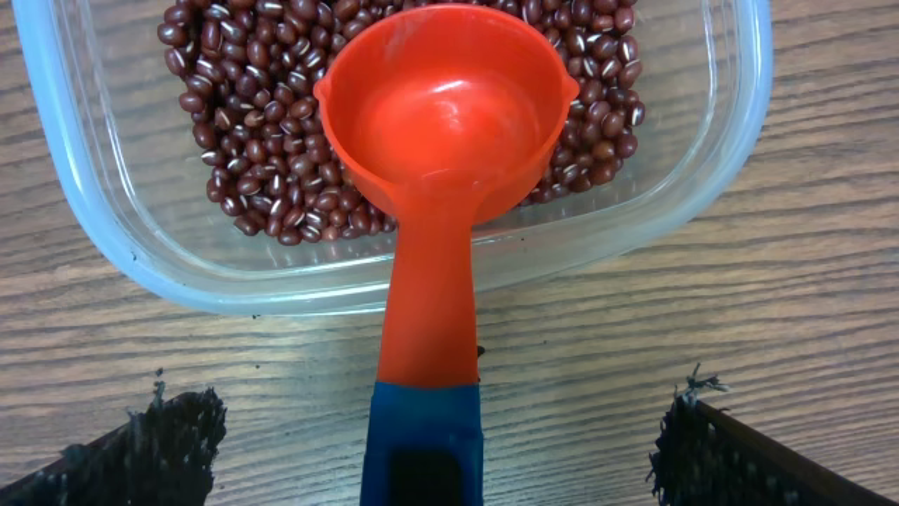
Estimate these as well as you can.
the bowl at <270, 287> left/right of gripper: left
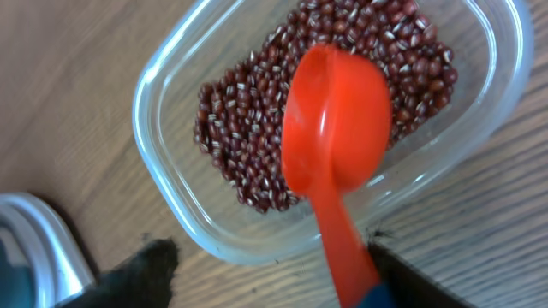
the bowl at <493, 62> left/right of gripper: right
